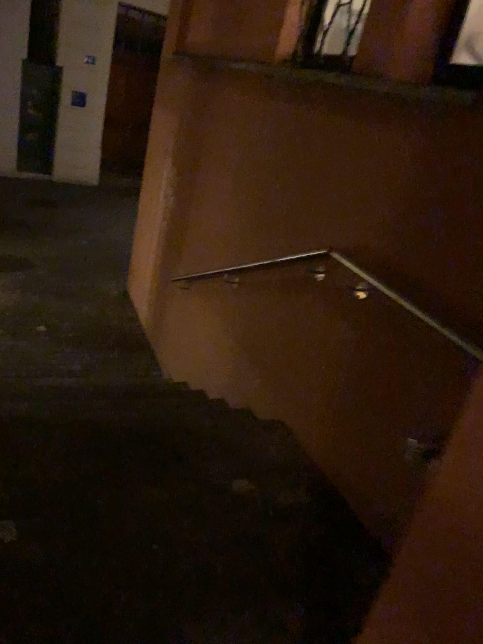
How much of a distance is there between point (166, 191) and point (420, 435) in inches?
139

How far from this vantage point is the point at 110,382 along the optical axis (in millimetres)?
3605

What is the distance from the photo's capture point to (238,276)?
10.2 ft

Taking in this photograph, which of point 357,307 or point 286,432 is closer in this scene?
point 357,307

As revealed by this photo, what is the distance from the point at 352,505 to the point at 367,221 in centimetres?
108

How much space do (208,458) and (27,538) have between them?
0.78 meters

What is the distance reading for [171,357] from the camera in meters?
4.20

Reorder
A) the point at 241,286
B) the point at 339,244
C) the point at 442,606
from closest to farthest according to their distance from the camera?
the point at 442,606 < the point at 339,244 < the point at 241,286

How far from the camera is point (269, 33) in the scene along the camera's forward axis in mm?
3309

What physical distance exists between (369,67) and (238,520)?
6.26 ft

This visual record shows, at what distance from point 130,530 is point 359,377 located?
0.98 meters

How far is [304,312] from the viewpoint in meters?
2.45

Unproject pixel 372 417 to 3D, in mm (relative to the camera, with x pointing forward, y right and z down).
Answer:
(1957, 481, 375)

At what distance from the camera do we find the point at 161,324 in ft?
14.8

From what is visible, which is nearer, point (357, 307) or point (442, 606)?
point (442, 606)

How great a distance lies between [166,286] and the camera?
4402 mm

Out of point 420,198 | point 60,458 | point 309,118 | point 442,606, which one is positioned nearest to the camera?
point 442,606

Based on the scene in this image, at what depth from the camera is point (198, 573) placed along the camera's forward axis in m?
1.63

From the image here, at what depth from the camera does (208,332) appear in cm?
352

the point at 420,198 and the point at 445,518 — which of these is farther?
the point at 420,198

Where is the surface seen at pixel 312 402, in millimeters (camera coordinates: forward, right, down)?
(2332, 310, 381)

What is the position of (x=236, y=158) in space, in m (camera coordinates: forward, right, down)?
(3.29, -0.03, -0.96)

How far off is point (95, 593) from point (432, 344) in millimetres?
1236
